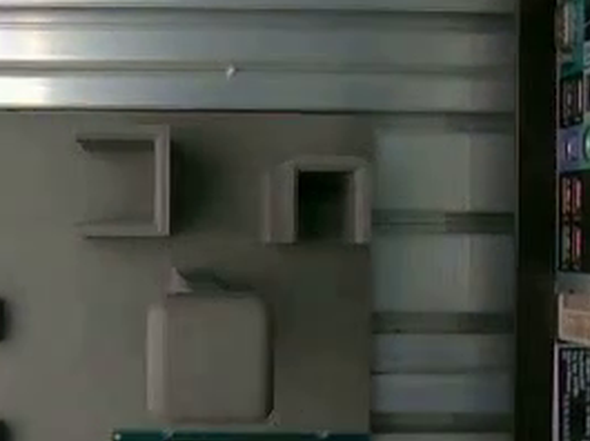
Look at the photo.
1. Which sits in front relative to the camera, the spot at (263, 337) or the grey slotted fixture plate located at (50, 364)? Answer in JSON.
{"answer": "spot at (263, 337)"}
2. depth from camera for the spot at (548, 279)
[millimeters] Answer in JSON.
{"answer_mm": 345}
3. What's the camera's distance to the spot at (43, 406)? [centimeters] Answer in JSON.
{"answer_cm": 32.7}
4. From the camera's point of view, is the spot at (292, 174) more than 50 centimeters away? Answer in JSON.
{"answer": false}
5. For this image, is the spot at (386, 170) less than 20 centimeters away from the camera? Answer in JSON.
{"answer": false}
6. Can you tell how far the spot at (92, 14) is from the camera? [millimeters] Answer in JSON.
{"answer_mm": 339}
